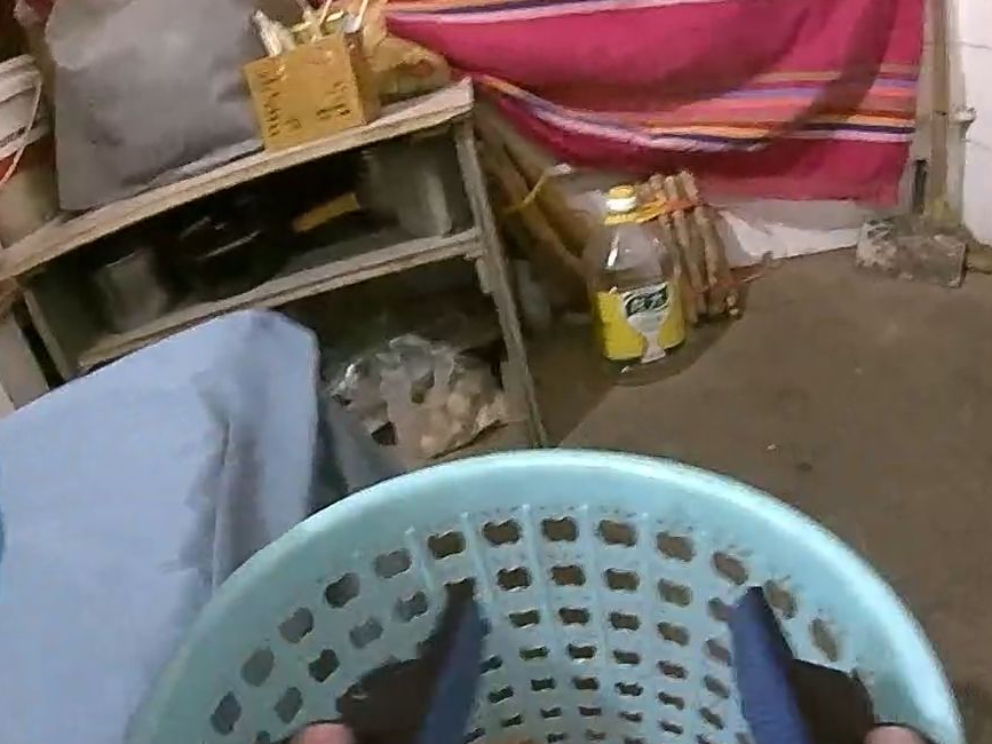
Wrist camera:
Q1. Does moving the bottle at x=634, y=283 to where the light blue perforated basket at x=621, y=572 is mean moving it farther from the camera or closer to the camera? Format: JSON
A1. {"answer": "closer"}

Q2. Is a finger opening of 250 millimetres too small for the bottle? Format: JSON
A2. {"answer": false}

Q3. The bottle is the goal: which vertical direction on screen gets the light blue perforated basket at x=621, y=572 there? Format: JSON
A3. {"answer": "up"}

